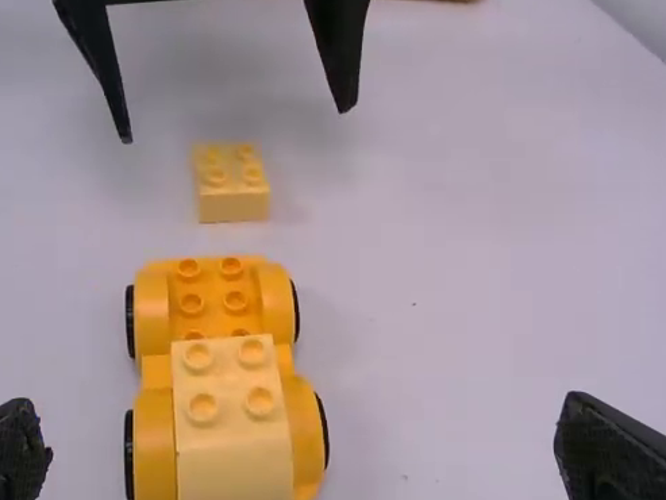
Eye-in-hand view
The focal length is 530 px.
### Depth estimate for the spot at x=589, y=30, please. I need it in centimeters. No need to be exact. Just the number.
49

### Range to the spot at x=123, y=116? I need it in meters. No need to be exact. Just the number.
0.20

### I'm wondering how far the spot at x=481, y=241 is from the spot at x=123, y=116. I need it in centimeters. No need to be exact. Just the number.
18

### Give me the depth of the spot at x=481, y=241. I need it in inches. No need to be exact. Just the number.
11

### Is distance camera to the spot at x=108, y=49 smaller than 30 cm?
Yep

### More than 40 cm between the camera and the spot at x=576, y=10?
Yep

